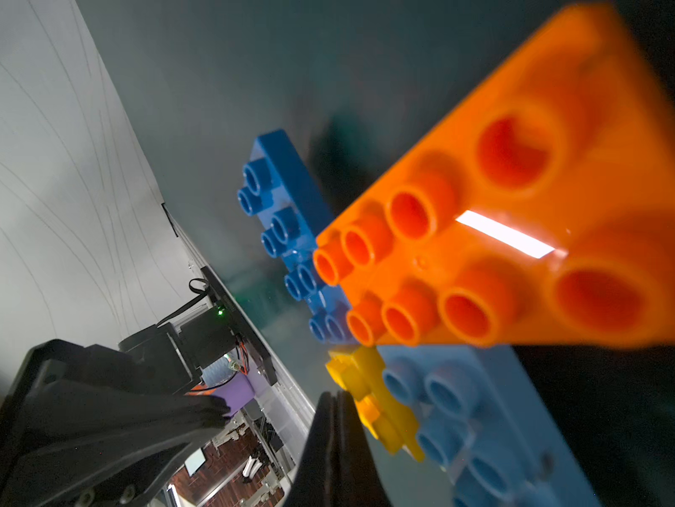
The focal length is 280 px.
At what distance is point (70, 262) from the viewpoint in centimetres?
52.0

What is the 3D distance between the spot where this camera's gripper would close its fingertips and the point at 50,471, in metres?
0.115

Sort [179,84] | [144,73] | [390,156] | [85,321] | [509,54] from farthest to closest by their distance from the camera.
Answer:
[85,321] > [144,73] > [179,84] > [390,156] > [509,54]

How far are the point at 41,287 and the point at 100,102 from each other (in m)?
0.346

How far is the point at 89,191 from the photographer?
19.00 inches

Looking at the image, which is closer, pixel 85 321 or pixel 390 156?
pixel 390 156

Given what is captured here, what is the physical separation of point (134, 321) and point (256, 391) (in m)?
0.387

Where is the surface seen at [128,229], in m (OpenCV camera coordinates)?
(-0.428, -0.045, 0.556)

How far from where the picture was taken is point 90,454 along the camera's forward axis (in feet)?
0.374

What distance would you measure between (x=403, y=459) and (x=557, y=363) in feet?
0.379

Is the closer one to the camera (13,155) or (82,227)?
(13,155)

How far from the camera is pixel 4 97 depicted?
0.370m

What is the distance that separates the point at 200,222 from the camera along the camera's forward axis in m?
0.324

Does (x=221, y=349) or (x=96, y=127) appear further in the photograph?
(x=96, y=127)

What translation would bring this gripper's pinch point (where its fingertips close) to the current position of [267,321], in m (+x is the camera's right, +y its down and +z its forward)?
(-0.061, 0.009, 0.166)

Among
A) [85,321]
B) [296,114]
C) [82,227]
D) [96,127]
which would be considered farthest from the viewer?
[85,321]

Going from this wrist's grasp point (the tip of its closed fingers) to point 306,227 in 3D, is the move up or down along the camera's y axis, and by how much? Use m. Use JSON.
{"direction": "up", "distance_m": 0.057}

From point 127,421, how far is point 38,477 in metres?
0.031

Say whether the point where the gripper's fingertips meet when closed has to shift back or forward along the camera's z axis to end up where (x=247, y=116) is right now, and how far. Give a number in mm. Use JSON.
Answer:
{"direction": "forward", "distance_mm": 31}

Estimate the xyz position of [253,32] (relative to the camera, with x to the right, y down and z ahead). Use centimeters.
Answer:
(-3.0, -7.2, 9.8)

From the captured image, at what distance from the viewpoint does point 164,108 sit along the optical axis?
0.231 meters

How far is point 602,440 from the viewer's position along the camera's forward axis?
6.4 centimetres

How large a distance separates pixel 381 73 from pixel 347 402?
0.083 metres

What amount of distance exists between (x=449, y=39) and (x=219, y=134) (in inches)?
5.57

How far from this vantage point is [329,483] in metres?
0.063

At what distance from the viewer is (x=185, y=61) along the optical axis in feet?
0.512

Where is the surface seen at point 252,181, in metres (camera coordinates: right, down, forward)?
(-0.025, -0.020, 0.083)
